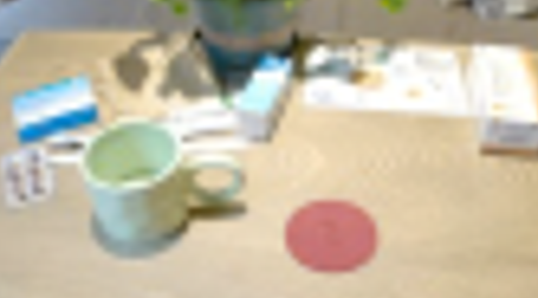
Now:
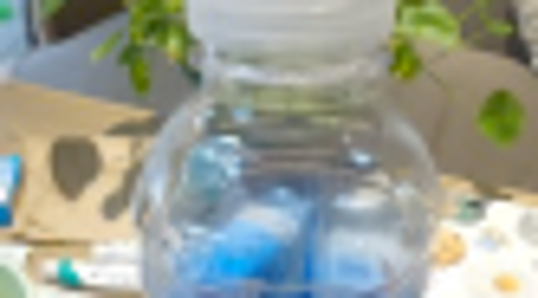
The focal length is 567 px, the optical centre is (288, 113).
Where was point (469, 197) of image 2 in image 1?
[380, 49]
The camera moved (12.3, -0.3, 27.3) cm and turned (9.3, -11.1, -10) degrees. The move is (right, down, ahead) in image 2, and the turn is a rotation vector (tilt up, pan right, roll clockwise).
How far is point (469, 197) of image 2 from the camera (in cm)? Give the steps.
In image 1: (380, 49)
Lens distortion: too large to triangulate
Estimated depth ≈ 49.3 cm
